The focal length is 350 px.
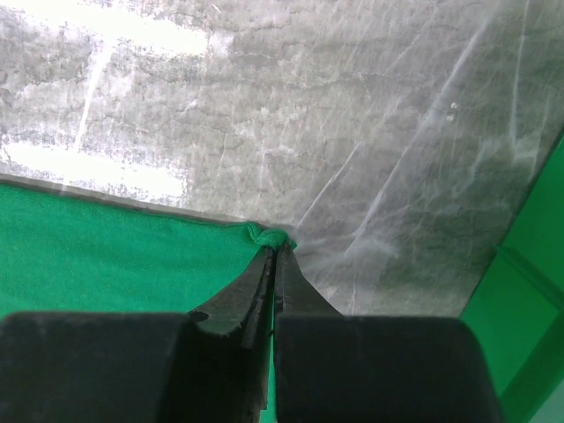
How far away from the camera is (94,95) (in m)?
0.125

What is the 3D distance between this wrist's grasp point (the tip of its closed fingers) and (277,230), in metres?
0.010

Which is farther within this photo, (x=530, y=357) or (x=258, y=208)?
(x=258, y=208)

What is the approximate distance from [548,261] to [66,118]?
0.591 ft

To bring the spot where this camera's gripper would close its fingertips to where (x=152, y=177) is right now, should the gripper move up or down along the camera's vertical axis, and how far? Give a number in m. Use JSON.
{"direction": "up", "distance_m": 0.031}

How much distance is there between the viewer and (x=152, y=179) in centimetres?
13.8

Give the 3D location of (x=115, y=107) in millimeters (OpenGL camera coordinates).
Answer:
(-64, 38, -127)

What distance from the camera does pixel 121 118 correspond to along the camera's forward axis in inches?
5.06

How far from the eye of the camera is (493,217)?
0.470 feet

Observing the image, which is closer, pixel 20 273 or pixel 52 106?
pixel 52 106

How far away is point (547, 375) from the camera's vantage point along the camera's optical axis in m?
0.099

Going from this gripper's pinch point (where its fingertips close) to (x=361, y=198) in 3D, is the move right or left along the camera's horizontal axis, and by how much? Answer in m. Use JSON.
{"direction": "right", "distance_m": 0.035}

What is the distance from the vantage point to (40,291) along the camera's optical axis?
0.172 metres

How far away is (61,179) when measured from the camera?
5.47 inches

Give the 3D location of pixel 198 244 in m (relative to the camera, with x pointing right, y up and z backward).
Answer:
(-0.040, -0.015, -0.153)

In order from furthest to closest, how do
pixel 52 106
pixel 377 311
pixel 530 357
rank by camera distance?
pixel 377 311, pixel 52 106, pixel 530 357

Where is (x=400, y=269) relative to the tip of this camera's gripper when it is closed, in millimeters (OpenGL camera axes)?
(55, -8, -5)

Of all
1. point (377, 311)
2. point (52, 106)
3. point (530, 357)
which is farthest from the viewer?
point (377, 311)

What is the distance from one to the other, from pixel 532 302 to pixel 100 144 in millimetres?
167

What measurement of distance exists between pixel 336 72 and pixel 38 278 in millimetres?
168

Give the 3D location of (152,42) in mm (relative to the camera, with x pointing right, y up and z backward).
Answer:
(-47, 57, -118)

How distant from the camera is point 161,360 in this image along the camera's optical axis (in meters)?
0.031

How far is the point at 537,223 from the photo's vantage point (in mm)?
128

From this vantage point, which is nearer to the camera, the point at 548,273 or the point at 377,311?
the point at 548,273

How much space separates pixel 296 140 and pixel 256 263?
48 millimetres

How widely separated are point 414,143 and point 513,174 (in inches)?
1.68

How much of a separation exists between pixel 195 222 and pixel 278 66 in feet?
0.233
